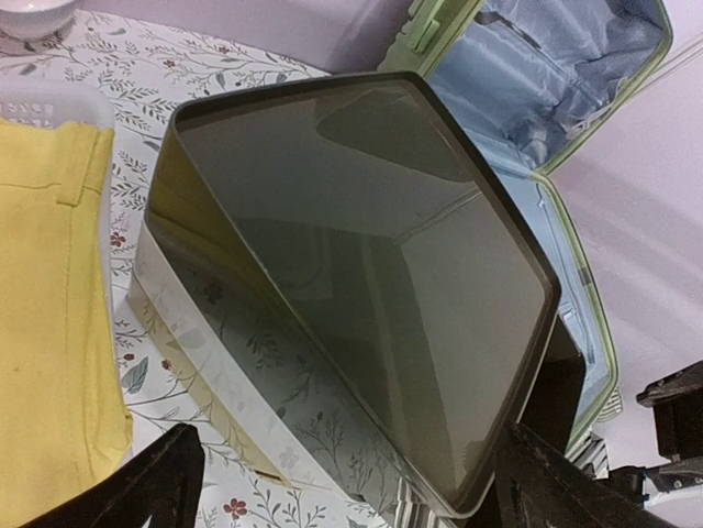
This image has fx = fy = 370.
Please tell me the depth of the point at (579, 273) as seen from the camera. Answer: 61.3 centimeters
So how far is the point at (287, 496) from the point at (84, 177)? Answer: 29.4 centimeters
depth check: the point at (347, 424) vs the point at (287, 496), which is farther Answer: the point at (287, 496)
